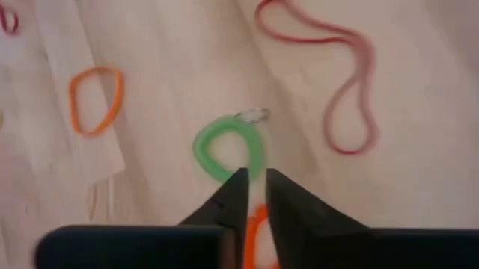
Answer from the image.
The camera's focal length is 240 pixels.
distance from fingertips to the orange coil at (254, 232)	7.7cm
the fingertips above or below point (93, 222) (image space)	above
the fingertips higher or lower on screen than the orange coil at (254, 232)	higher
